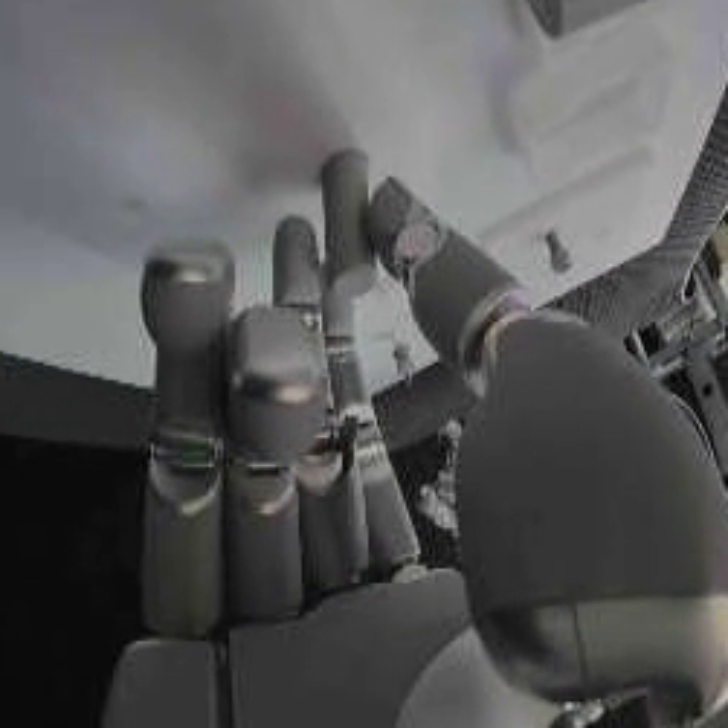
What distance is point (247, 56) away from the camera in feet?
0.334

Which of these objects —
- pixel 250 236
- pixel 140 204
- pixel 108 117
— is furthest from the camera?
pixel 250 236

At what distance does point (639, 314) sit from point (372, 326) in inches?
18.73

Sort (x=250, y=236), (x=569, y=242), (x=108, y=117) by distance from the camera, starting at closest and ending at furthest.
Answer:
(x=108, y=117)
(x=250, y=236)
(x=569, y=242)

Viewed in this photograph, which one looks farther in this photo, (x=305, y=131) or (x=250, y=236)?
(x=250, y=236)

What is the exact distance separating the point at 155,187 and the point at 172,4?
0.060m

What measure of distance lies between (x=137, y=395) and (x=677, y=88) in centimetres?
36.8

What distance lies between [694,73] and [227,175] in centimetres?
21.7

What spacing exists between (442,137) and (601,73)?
7.3 cm

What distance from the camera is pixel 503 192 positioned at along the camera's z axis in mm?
181

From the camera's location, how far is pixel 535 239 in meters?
0.214

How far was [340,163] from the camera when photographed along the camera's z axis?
5.37 inches

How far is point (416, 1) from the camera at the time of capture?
9.6cm

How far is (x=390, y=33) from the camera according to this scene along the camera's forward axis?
0.342 feet

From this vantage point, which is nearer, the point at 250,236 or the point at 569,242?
the point at 250,236

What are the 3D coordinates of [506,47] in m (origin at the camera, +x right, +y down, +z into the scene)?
(0.047, -0.089, 0.113)

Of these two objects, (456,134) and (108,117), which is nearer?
(108,117)

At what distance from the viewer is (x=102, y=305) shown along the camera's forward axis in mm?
175

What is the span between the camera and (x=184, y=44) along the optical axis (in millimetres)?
93

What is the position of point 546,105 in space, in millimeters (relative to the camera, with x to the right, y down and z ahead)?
(74, -87, 136)

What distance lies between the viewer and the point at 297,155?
138 millimetres

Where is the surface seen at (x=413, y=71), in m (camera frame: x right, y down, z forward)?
(0.015, -0.080, 0.117)

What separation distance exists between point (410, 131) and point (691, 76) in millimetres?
145
